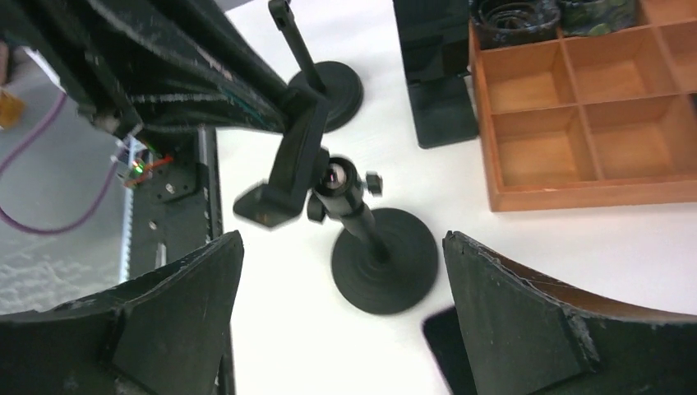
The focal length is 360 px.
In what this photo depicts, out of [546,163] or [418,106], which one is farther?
[418,106]

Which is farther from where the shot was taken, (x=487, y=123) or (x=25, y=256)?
(x=25, y=256)

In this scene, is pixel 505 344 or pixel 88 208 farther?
pixel 88 208

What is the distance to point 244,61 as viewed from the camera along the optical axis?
185 mm

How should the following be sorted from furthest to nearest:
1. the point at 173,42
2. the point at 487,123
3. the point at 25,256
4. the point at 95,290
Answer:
the point at 25,256 → the point at 95,290 → the point at 487,123 → the point at 173,42

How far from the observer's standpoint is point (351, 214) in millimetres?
237

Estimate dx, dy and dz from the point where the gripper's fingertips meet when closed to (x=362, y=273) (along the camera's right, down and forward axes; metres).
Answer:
(0.017, 0.060, 0.213)

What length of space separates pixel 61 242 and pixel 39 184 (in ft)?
0.436

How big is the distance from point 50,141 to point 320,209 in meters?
0.603

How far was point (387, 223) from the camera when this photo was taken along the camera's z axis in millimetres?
381

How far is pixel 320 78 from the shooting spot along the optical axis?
452mm

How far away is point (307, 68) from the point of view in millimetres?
428

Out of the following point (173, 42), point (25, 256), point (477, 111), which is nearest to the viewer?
point (173, 42)

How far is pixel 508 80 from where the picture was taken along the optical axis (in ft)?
1.383

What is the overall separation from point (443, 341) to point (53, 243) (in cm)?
53.8

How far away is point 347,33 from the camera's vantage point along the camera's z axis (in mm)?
523

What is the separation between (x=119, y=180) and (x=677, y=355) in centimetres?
60.0

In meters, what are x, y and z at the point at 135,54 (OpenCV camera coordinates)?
(-0.101, -0.069, 0.168)

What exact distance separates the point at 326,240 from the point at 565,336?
1.118 ft

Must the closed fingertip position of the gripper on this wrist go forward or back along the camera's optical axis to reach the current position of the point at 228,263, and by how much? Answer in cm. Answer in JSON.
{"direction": "back", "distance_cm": 1.9}

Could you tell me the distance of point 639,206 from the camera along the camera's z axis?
13.24 inches

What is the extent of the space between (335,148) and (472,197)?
17.4cm

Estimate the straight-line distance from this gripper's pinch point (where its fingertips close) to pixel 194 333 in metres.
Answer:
0.067

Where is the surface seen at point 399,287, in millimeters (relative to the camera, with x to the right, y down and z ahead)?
(51, 87, 349)

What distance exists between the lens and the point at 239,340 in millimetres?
381

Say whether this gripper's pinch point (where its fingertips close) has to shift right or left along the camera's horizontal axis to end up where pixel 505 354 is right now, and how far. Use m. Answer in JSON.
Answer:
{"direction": "right", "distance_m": 0.043}

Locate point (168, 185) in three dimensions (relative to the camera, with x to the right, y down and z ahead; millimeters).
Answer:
(-237, -18, 471)
